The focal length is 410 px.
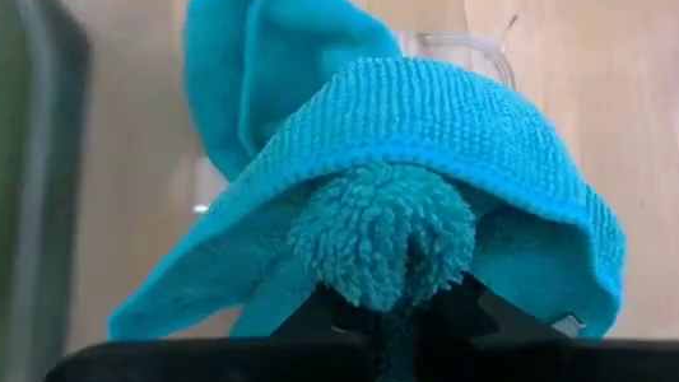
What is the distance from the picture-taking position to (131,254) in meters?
0.180

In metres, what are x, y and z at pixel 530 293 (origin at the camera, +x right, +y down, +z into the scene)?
(0.044, 0.024, 0.094)

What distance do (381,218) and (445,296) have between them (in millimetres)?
19

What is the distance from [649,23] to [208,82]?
0.686ft

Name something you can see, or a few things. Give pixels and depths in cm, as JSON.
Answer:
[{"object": "cloth", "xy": [384, 229], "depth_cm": 6.6}]

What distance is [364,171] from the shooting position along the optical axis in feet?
0.229

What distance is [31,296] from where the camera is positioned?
6.66 inches

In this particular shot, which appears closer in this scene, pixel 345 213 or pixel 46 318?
pixel 345 213

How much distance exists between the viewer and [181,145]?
0.186 metres

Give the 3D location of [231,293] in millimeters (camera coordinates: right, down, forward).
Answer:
(-27, 26, 107)

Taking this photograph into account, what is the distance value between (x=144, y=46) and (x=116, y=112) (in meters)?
0.034

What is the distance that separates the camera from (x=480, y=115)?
77mm

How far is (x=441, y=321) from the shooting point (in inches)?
2.65

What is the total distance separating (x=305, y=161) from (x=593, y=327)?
8.1cm

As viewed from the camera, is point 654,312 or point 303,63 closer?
point 303,63

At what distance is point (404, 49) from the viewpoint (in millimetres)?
192

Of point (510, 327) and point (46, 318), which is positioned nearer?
point (510, 327)

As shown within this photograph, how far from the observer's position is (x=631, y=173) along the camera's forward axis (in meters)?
0.183
